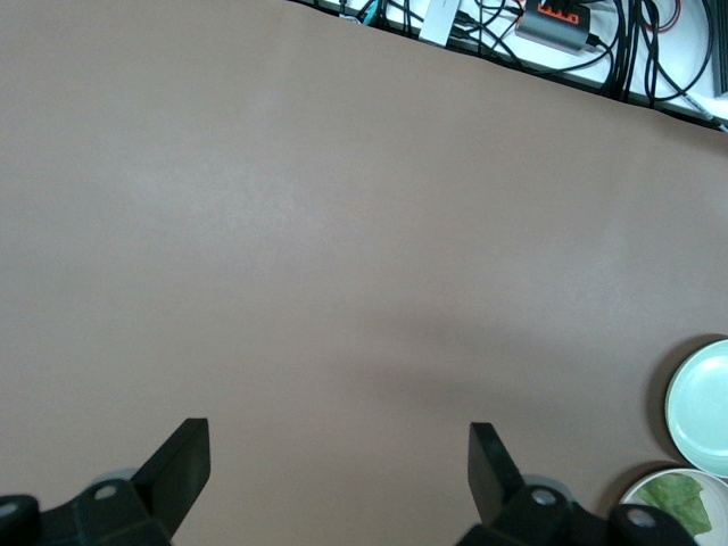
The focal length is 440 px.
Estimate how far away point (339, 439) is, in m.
0.619
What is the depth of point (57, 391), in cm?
60.5
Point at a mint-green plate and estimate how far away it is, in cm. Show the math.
Location: (696, 406)
Opposite edges: (696, 352), (696, 466)
Apparent size = 466 - 352 = 114 px
Physical size: about 16.1 cm
Depth = focal length * physical size / apparent size = 440 * 16.1 / 114 = 62.1 cm
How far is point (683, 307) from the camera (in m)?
0.626
